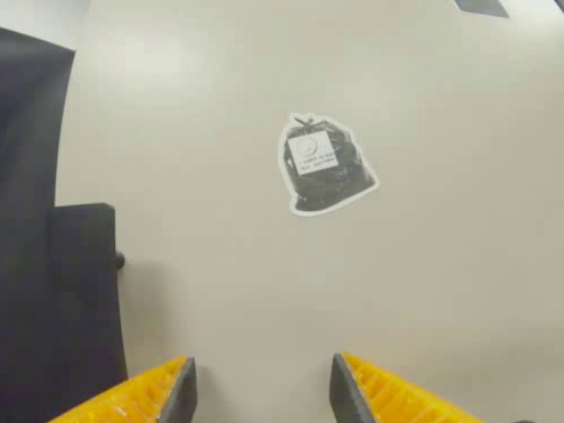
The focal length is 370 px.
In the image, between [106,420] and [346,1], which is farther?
[346,1]

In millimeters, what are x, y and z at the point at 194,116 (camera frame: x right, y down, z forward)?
(-45, -56, 182)

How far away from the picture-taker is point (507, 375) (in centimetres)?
13.8

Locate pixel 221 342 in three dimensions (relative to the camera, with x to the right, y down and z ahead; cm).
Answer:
(-2.7, 6.8, 15.7)

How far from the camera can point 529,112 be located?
16.6 centimetres

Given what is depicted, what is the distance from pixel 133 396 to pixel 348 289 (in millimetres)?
102

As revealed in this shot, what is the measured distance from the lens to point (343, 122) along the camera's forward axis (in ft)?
0.569

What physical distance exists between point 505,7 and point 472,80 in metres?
0.099

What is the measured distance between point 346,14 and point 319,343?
0.205 metres

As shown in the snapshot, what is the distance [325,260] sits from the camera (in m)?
0.160

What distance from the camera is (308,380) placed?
14.9 cm

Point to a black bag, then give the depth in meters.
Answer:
(325,164), 0.170 meters

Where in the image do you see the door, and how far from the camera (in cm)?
(367, 233), 16.1 cm

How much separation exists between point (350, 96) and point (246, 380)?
164mm

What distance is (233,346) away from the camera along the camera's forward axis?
15.6cm

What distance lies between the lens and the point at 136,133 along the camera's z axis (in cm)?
18.3

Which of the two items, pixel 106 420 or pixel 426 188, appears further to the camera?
pixel 426 188

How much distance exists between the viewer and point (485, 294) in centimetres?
14.9
